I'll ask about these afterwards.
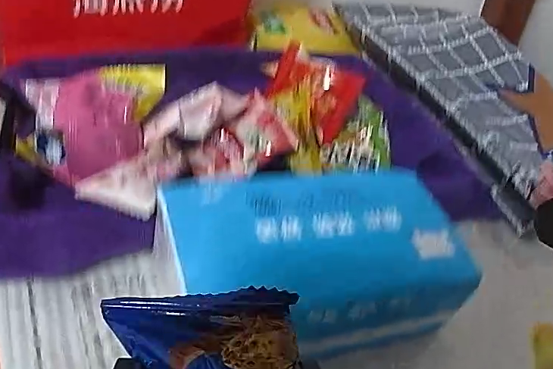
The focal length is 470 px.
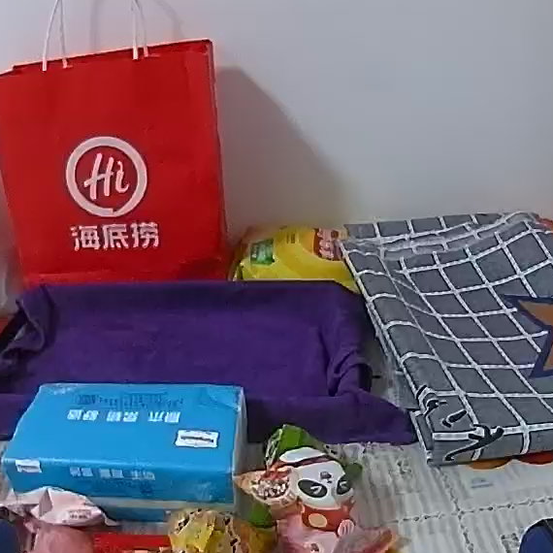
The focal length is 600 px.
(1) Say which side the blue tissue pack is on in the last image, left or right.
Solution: left
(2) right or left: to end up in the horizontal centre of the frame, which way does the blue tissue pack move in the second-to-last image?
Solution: left
